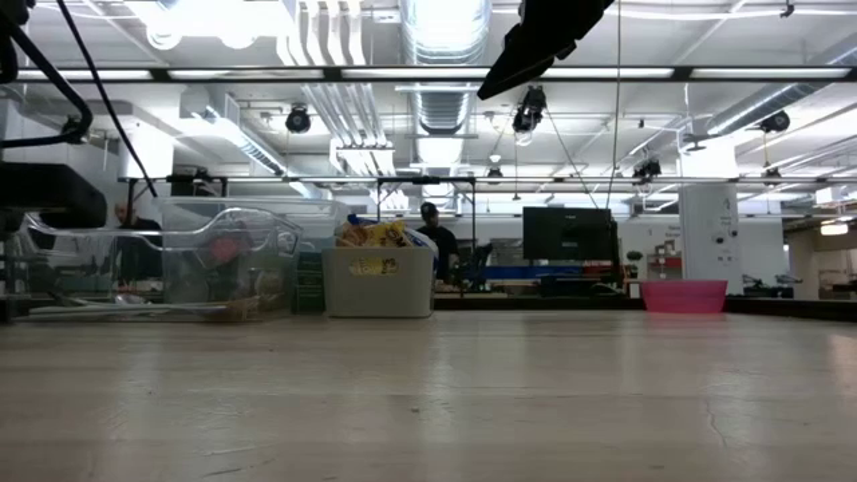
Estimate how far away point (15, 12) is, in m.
0.236
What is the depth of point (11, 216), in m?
0.314
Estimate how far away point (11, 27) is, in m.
0.250
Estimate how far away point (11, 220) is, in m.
0.316
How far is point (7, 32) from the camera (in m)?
0.250
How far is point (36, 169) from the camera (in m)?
0.250
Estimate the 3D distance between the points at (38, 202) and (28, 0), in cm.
14.6
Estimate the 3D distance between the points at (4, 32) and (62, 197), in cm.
9.8
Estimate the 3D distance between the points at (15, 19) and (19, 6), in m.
0.018
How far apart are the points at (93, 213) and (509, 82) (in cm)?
40.5
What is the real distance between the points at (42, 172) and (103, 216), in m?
0.054
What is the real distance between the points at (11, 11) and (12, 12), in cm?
0.3
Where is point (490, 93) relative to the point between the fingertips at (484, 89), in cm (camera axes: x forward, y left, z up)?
3.8, -1.2, 0.9
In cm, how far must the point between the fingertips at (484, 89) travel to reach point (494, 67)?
4.7
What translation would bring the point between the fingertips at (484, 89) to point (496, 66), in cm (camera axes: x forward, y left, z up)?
-4.7, -0.5, 0.5
